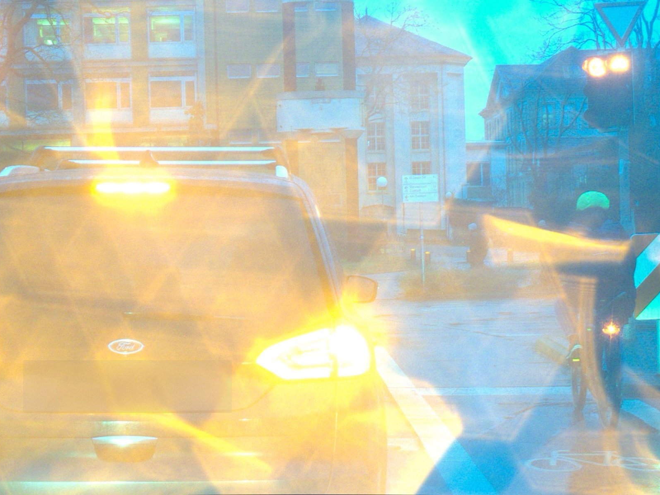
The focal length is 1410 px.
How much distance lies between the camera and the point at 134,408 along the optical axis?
469cm

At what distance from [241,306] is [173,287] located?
24 centimetres

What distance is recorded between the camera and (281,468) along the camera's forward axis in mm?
4787

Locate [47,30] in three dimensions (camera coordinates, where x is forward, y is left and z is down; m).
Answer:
(12.69, 2.55, -1.95)

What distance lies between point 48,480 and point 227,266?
0.92 m

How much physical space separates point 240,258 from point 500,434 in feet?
27.0

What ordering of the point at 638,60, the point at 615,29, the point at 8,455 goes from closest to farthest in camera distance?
1. the point at 8,455
2. the point at 638,60
3. the point at 615,29

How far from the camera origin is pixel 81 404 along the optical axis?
4701mm

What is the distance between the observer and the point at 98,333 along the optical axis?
4694 mm

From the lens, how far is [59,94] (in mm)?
12706

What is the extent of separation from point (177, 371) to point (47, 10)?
856 cm

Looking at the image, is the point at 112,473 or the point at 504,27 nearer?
the point at 112,473

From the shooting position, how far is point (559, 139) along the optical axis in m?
12.7

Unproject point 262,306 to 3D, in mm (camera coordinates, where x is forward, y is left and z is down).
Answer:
(4764, 228, 196)

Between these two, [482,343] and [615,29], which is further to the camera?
[615,29]

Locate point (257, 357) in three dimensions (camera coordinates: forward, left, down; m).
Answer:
(4.69, 0.24, 0.36)

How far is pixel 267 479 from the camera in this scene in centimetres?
472

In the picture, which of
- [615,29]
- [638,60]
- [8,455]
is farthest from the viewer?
[615,29]

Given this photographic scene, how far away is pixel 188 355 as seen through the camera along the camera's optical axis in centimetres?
473

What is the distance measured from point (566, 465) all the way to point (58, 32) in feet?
19.5

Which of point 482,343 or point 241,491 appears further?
point 482,343

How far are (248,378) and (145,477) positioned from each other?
0.47 metres

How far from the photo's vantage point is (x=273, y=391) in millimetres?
4751
